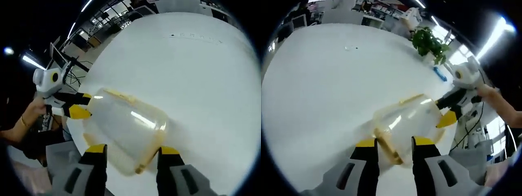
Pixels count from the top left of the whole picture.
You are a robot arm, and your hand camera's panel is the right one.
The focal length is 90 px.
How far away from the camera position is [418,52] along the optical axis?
0.638 metres

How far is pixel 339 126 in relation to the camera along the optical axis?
5.51 inches

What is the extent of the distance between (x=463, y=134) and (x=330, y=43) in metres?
3.544

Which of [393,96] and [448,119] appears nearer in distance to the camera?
[448,119]

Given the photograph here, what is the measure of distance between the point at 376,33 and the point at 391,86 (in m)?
0.658

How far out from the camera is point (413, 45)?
67.7 cm

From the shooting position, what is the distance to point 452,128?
360 millimetres

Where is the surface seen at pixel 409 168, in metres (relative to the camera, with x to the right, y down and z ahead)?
(0.037, 0.172, 0.156)

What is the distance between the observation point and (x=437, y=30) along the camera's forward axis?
11.325ft

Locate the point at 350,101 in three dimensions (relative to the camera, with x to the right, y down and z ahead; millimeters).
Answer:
(-102, 8, 183)

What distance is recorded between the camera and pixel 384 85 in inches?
10.71

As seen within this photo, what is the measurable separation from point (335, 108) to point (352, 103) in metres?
0.041

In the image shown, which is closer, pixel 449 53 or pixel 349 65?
pixel 349 65

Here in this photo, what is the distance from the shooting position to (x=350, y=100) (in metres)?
0.186

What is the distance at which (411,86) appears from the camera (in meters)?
0.349

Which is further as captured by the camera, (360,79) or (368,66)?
(368,66)

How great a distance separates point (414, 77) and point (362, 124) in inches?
13.46
